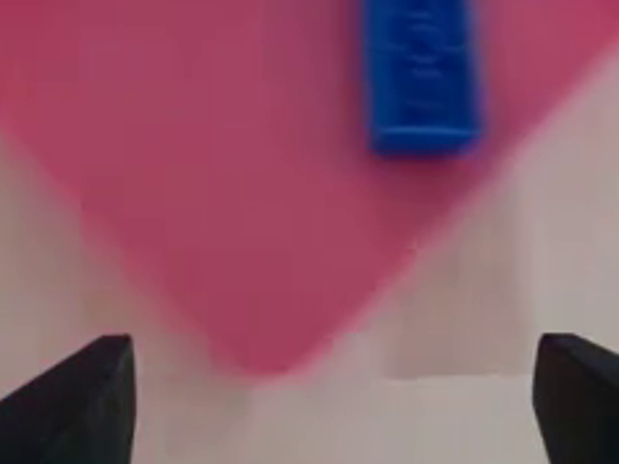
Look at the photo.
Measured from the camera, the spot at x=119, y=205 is 0.261 metres away.
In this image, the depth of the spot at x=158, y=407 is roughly 0.247 metres.
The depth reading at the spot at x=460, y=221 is 0.280 metres.
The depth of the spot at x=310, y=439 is 0.252 metres.
